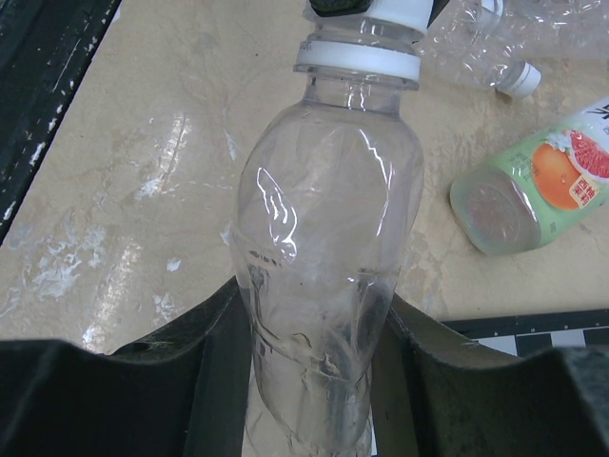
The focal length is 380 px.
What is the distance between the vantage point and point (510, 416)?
43mm

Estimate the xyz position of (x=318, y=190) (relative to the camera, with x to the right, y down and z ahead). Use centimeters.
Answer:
(0.1, -1.0, 8.5)

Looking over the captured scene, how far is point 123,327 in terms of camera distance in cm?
25.3

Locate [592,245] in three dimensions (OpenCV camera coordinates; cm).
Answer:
(28.0, 1.1, 36.9)

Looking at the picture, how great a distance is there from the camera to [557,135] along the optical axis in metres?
0.280

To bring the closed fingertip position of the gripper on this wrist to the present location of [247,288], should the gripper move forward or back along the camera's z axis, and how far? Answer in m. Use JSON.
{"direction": "back", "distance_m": 0.056}

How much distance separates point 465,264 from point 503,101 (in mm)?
177

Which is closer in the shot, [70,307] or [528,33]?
[70,307]

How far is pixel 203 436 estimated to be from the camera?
0.249ft

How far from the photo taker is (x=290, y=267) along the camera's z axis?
0.283 feet

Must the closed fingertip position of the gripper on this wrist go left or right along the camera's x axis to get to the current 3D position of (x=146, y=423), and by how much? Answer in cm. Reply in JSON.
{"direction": "left", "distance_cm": 2.4}

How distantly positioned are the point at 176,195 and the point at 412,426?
24.7 cm

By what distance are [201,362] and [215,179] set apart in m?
0.229

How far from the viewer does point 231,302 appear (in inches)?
4.23

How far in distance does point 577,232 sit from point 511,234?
0.138 m

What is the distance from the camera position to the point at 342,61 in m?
0.083

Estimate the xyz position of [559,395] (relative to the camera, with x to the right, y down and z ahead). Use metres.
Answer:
(0.023, 0.015, 0.035)

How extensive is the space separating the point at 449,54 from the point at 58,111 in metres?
0.344

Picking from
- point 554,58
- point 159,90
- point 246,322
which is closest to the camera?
point 246,322

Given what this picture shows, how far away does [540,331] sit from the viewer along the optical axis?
311mm

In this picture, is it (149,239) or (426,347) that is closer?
(426,347)

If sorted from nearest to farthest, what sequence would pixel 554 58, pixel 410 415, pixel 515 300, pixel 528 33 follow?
1. pixel 410 415
2. pixel 515 300
3. pixel 528 33
4. pixel 554 58

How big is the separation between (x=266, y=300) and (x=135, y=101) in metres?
0.257

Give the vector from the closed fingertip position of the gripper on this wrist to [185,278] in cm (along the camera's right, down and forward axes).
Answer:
(-9.0, 1.4, 11.9)

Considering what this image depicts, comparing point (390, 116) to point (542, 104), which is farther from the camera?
point (542, 104)

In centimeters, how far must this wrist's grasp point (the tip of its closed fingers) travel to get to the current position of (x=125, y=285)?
16.9

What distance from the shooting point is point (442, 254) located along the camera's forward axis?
32.4cm
